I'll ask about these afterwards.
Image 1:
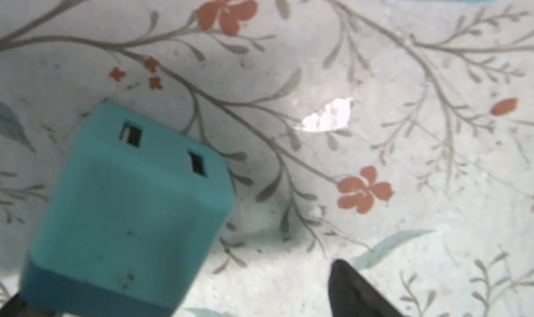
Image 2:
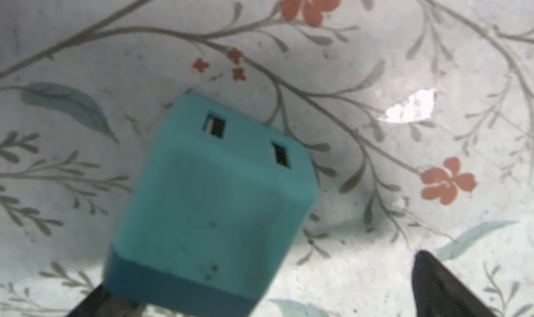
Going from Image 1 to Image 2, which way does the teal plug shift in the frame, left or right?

Right

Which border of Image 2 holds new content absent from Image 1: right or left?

Left

